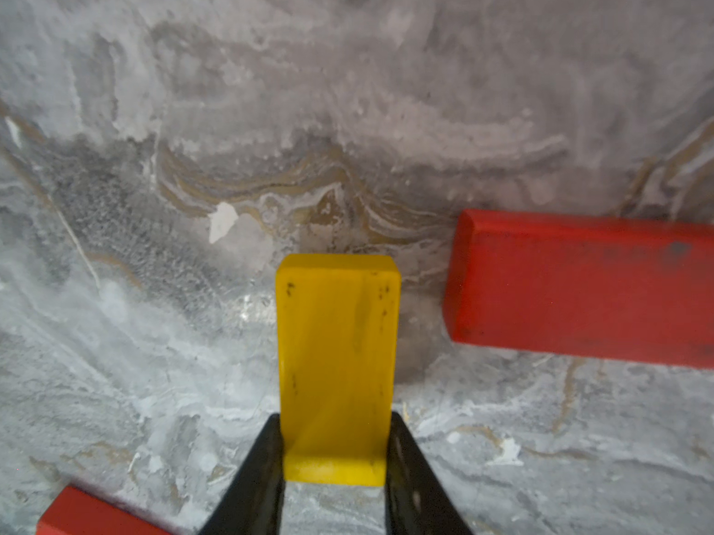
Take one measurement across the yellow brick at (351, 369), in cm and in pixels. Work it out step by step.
Real span ≈ 2.7 cm
Opposite edges: (279, 368), (393, 371)
Span in the image = sqrt((393 - 279)^2 + (371 - 368)^2) = 114 px
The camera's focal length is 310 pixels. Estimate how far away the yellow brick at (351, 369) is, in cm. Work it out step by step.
Distance = focal length * real span / span in the image = 310 * 2.7 / 114 = 7.3 cm
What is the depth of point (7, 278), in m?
0.11
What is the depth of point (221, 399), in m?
0.11
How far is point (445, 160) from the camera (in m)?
0.07
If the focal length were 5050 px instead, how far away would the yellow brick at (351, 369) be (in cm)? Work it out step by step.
Distance = focal length * real span / span in the image = 5050 * 2.7 / 114 = 119.6 cm
